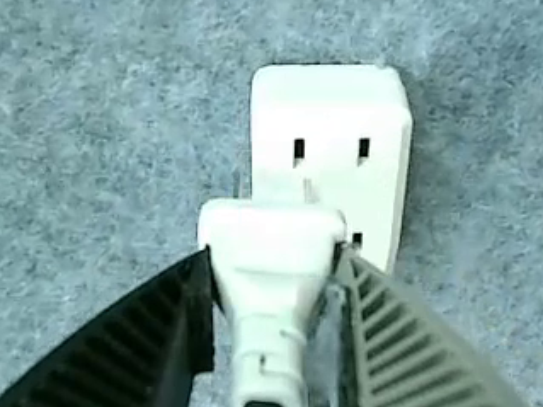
<question>Not the pixel distance, the real one: how far is the surface at (x=537, y=131) from the surface at (x=72, y=9)?
[A] 9.8 cm
[B] 4.8 cm</question>
<answer>[A]</answer>
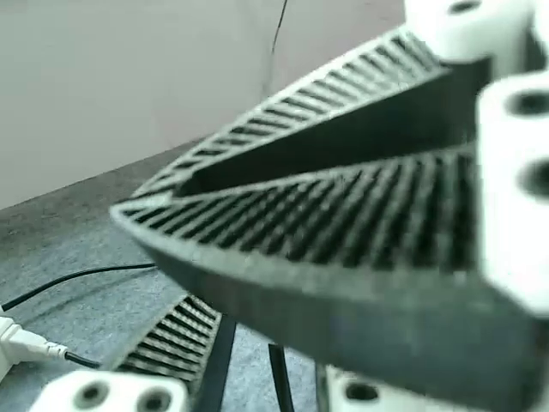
<question>Not the pixel distance, the real one: how far is the surface at (x=34, y=120) from the surface at (x=47, y=216)?
[A] 5.4 cm
[B] 10.5 cm</question>
<answer>[B]</answer>
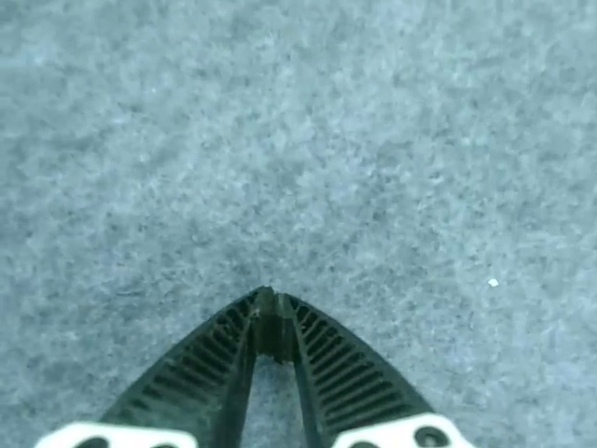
<question>Not the pixel distance, the real one: how far is the surface at (x=29, y=106) from the surface at (x=256, y=432)?
[A] 8.2 cm
[B] 12.1 cm</question>
<answer>[B]</answer>
